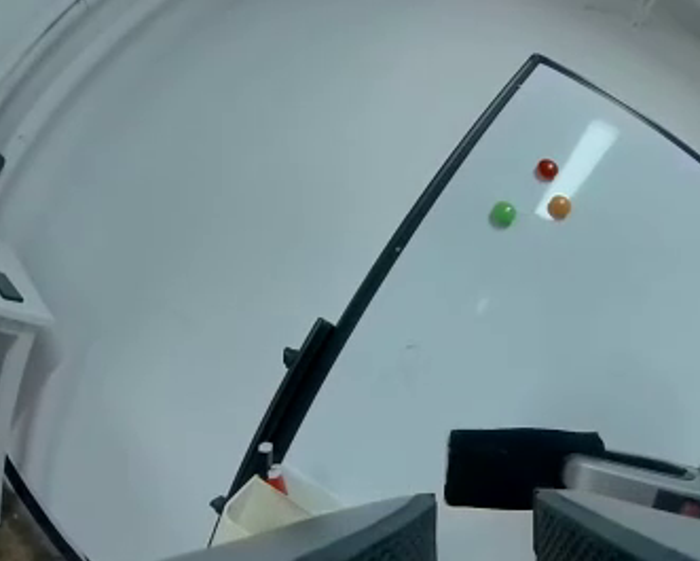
**What's the range from the camera to point x=533, y=420, in inches?**
around 11.2 in

**Judging from the image, how far is point x=356, y=430 from point x=658, y=134, in inches?**
around 26.1 in

**How far is the cream whiteboard box from me, looking through this camera, in inches? Don't guess: give "missing" if it isn't shown.**
around 10.2 in

